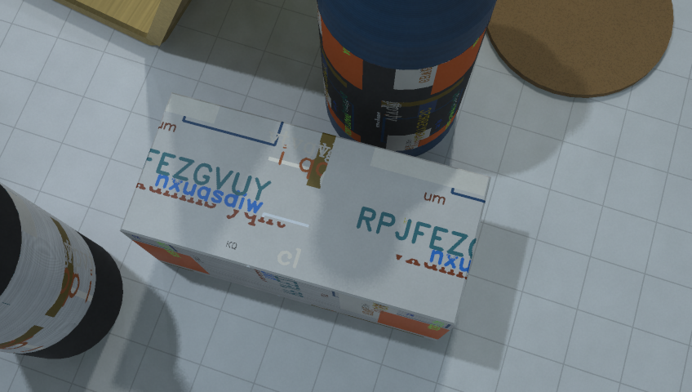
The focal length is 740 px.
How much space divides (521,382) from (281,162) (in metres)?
0.154

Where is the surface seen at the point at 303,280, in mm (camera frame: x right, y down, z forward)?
(-17, 33, 292)

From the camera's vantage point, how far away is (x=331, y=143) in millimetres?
307

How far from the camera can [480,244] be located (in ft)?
1.202

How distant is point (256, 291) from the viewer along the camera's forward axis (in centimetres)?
36.1

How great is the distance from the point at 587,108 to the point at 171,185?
217 mm

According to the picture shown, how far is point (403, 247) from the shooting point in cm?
29.5

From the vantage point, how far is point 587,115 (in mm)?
384

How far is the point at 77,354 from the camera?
0.354 meters

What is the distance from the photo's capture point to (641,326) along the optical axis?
1.164ft

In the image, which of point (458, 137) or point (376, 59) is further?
point (458, 137)

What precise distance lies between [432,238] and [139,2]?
8.22 inches

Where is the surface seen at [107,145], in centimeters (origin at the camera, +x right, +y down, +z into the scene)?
(-12.3, -2.6, 38.2)

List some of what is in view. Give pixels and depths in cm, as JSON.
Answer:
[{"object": "box", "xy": [308, 216], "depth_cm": 29.9}]

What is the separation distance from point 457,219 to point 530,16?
0.501 feet

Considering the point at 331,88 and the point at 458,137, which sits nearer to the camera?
the point at 331,88

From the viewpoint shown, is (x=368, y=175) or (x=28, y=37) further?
(x=28, y=37)

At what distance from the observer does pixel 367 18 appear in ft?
0.839
